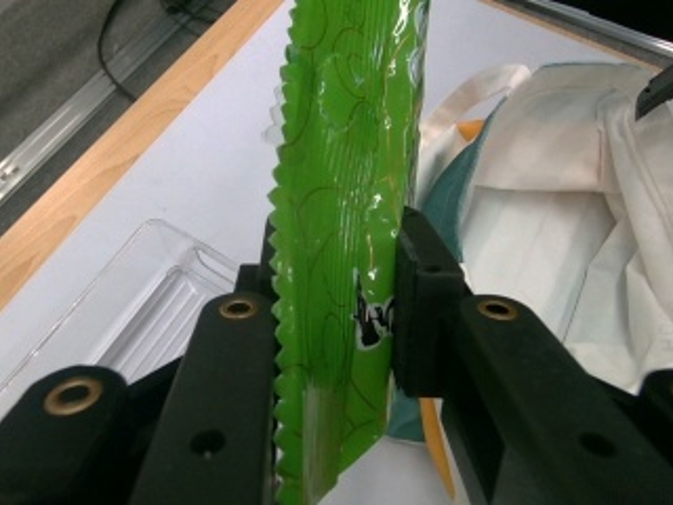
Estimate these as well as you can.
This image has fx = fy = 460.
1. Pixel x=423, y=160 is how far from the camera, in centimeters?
around 37.1cm
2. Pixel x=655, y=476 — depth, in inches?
around 1.9in
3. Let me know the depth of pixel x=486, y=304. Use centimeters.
around 8.2cm
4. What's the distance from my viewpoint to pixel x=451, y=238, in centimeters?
around 26.6cm
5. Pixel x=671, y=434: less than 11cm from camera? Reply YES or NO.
YES
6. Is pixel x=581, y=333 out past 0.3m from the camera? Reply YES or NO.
YES
